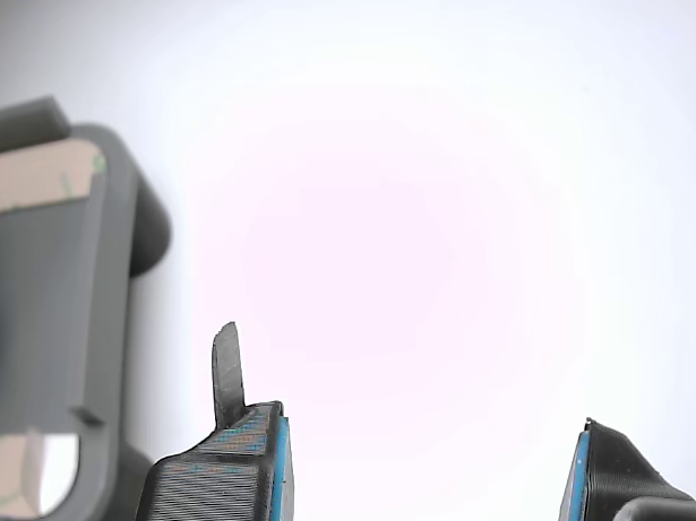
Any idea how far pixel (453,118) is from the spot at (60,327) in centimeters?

Roughly 19.3 centimeters.

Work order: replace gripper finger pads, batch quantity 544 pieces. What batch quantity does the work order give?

544 pieces

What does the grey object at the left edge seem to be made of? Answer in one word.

Plastic

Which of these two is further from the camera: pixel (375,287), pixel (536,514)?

Pixel (375,287) is the farther one.

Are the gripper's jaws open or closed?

The gripper's jaws are open.

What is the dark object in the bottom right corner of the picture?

It is one of the gripper's fingers, with a blue strip on its inner side.

